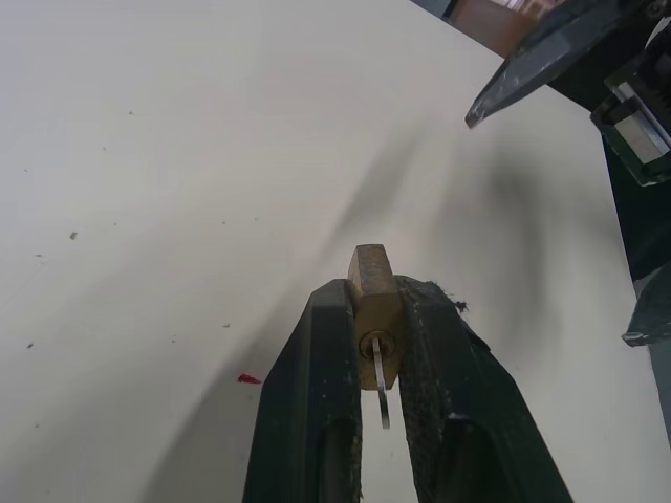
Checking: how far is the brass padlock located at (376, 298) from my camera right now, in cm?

8.7

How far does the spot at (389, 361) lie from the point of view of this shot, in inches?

3.5

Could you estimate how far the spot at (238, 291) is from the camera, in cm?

14.5

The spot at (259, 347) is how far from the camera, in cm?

13.5

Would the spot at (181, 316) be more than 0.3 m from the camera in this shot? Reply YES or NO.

NO

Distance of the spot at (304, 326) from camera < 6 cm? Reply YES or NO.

NO

